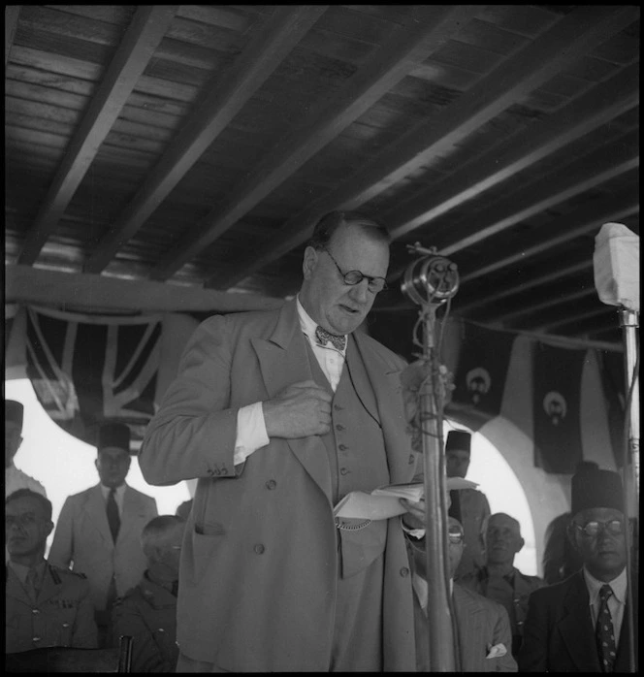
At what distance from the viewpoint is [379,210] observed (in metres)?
4.00

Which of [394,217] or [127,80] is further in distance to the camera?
[394,217]

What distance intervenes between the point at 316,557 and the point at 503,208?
2.23 meters

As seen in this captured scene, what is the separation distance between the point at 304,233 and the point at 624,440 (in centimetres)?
233

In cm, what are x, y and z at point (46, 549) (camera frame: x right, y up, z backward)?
(-149, -114, -467)

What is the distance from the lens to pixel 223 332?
223 cm

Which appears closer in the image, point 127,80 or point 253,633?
point 253,633

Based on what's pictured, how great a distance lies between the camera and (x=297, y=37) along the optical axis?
2.86 metres

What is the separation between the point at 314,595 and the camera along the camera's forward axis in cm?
202

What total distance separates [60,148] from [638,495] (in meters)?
2.89

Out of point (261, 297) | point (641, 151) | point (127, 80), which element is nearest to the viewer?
point (641, 151)

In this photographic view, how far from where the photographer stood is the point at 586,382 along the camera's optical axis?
5.23 m

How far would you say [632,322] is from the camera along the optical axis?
86.3 inches

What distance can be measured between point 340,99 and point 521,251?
3.56 ft

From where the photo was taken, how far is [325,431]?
2031 millimetres

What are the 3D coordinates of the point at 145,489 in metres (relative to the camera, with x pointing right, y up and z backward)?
(-1.06, -0.91, -5.21)

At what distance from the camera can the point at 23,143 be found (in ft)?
12.6

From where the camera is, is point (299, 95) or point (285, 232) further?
point (285, 232)

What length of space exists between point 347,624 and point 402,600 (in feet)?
0.48

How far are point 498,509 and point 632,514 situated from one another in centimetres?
301

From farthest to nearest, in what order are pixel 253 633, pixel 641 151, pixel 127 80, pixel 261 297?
pixel 261 297 > pixel 127 80 > pixel 641 151 > pixel 253 633

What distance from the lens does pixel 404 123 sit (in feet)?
11.9

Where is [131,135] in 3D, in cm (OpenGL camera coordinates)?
(-83, 88, -377)
